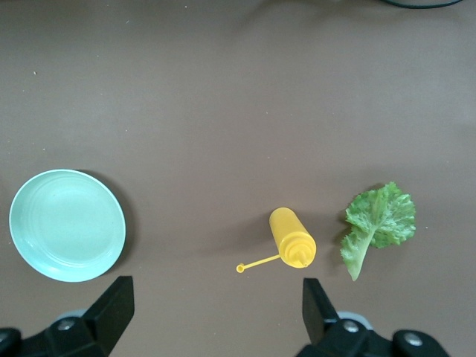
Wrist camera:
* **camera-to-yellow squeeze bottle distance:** 364 mm
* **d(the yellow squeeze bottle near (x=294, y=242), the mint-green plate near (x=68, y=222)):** 400 mm
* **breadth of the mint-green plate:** 199 mm
